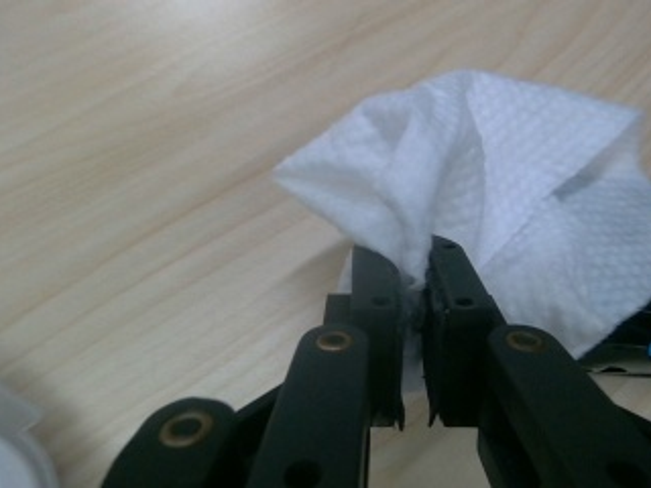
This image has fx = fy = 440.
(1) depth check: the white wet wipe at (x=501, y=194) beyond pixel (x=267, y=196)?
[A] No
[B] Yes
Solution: [A]
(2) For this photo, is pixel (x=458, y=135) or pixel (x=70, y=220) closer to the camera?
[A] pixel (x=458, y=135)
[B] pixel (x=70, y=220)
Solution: [A]
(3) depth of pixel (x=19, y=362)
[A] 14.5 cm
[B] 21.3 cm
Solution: [A]
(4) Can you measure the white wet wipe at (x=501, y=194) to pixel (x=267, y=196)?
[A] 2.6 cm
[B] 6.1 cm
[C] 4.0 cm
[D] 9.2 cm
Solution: [D]
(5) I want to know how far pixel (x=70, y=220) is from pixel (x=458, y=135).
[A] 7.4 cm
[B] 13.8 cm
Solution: [B]
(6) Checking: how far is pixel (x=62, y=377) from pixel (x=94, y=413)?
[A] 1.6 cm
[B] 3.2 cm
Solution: [A]
